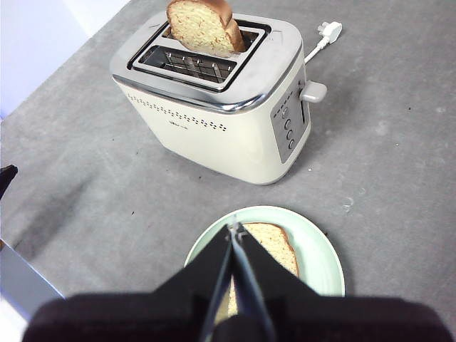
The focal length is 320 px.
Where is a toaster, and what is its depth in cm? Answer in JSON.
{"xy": [231, 113], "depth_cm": 35.0}
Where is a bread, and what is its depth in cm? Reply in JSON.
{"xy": [203, 25], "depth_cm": 41.2}
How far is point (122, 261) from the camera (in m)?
0.485
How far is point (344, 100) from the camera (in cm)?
54.0
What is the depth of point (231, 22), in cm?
40.0
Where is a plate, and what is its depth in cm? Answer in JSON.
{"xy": [318, 263], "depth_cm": 40.0}
